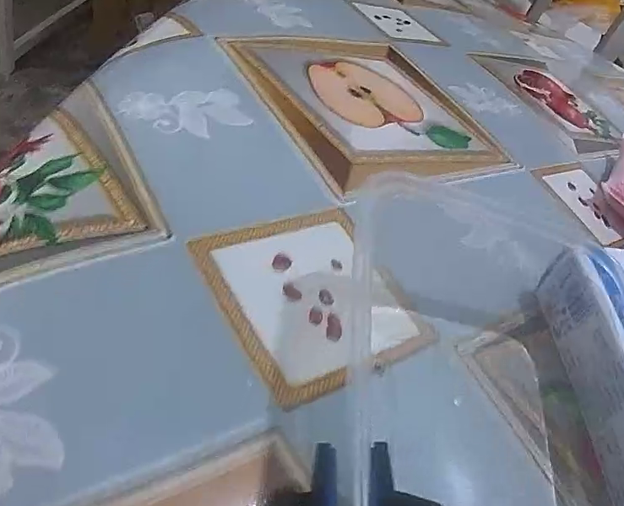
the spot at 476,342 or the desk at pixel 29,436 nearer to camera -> The desk at pixel 29,436, by the look of it.
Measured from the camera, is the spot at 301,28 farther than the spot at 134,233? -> yep
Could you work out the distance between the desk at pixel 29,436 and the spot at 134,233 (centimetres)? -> Best guess: 7.8 centimetres.
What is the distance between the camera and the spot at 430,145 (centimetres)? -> It's 26.7 centimetres away.
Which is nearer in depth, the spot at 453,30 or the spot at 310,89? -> I'd say the spot at 310,89.
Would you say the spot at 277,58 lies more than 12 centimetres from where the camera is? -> yep
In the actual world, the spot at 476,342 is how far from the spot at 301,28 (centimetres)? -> Just about 23.5 centimetres.
